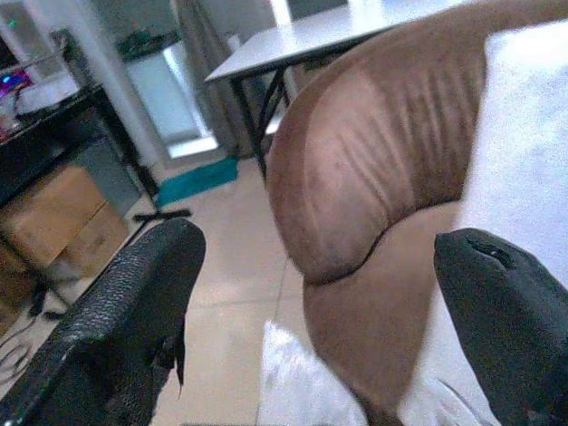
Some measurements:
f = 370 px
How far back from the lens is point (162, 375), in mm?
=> Roughly 76 millimetres.
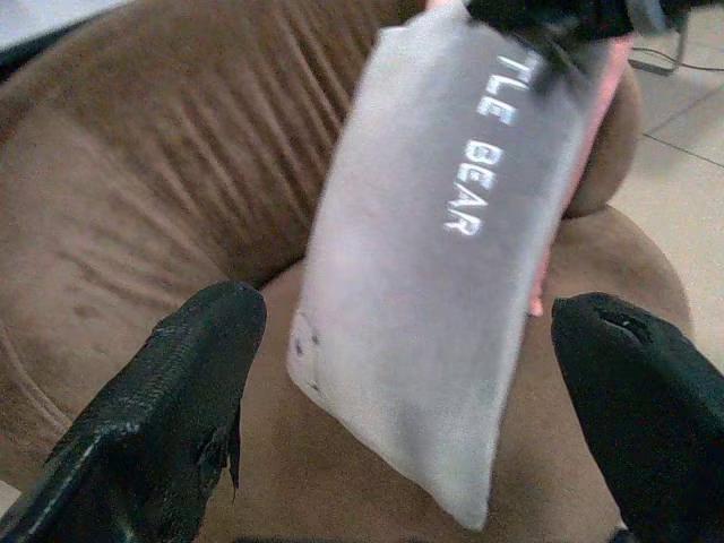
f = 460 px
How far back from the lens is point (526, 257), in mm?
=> Roughly 341 millimetres.
